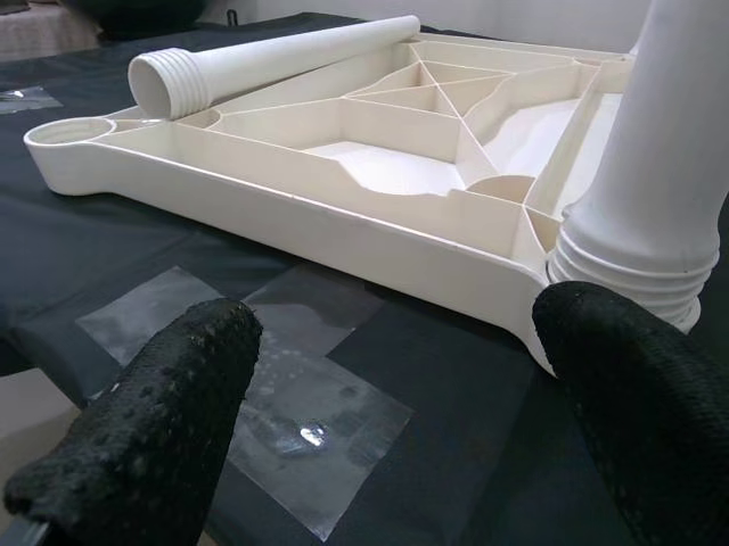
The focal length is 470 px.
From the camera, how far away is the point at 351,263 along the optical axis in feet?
0.670

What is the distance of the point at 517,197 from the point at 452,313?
2.73 inches

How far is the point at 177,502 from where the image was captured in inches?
2.43

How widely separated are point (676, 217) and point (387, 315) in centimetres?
10.6

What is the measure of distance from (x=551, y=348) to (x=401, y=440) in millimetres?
70

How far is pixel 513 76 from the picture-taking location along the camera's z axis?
1.228 ft

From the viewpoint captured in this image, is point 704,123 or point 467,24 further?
point 467,24

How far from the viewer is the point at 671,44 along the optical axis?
11.3cm

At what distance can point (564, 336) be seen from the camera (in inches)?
3.46

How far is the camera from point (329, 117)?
0.324 m

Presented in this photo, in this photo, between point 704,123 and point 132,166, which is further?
point 132,166

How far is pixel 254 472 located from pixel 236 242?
0.406 ft

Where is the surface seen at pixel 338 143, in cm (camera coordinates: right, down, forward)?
(-2.1, -9.8, 33.0)

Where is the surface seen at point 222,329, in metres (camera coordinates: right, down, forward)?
(-0.026, 0.009, 0.081)

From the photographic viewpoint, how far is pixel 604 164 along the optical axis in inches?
5.64

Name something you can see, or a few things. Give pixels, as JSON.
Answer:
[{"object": "socket", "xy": [525, 305]}]

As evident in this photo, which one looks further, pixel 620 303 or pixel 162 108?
pixel 162 108

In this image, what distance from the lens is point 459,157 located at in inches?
11.47
